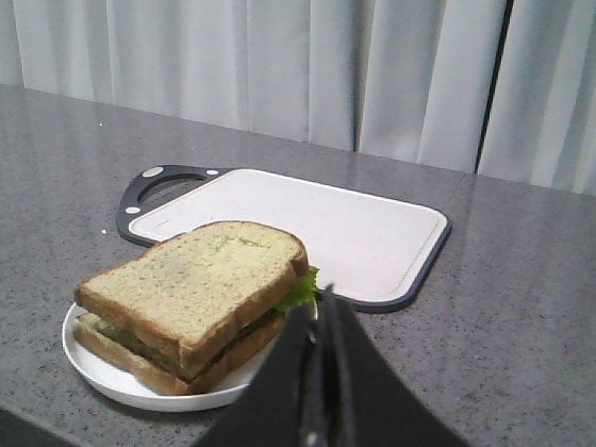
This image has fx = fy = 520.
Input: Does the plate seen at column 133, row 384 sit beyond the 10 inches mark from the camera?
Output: yes
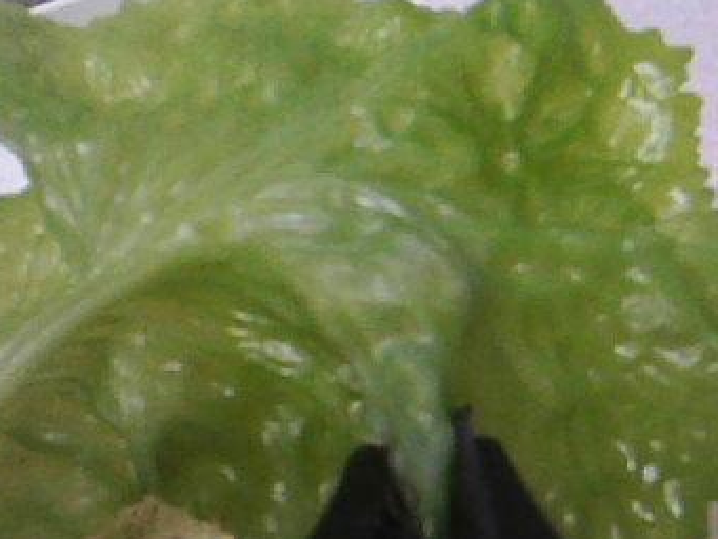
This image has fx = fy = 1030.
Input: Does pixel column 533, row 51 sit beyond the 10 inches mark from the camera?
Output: no
